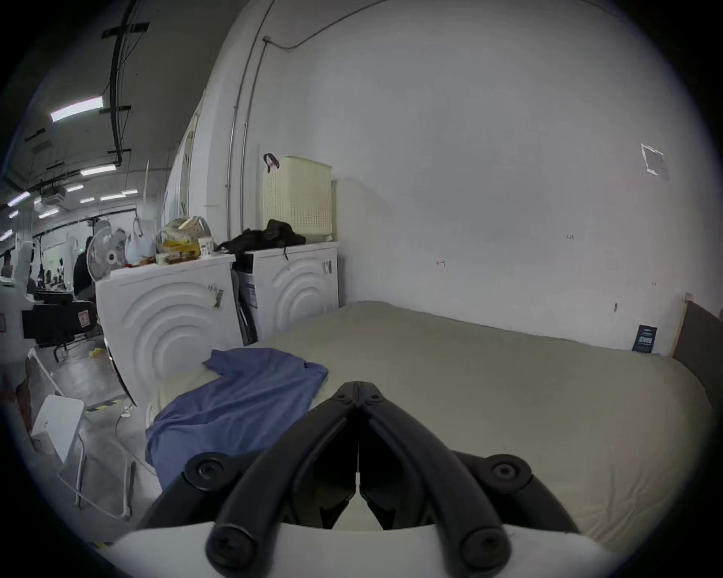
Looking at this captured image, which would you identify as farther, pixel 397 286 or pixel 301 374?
pixel 397 286

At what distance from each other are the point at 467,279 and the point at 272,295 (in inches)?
36.78

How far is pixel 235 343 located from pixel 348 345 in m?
0.49

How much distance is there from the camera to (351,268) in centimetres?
138.6

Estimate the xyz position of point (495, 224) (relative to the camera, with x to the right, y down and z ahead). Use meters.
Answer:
(0.618, -0.300, 0.834)

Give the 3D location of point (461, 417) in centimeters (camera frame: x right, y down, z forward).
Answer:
(22.6, 28.8, 39.4)

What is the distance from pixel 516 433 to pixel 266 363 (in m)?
0.70

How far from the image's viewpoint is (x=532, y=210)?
2.344 ft

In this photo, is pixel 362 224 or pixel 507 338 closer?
pixel 507 338

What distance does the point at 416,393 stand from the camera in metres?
0.49

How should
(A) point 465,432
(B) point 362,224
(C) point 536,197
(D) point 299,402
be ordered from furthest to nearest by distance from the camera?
(B) point 362,224, (C) point 536,197, (D) point 299,402, (A) point 465,432

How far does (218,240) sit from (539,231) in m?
2.03

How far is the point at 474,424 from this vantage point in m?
0.37

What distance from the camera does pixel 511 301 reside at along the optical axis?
852mm

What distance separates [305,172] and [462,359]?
1.19 meters

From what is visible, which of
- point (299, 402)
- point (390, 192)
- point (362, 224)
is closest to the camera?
point (299, 402)

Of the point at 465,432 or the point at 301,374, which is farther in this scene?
the point at 301,374

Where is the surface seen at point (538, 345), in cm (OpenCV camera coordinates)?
(72.3, 22.9, 66.0)

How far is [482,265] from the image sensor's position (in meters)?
0.91

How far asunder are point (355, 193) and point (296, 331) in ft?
2.98

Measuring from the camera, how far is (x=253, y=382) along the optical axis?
19.87 inches

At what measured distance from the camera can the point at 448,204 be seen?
95.0 cm

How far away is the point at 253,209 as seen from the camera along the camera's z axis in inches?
62.54
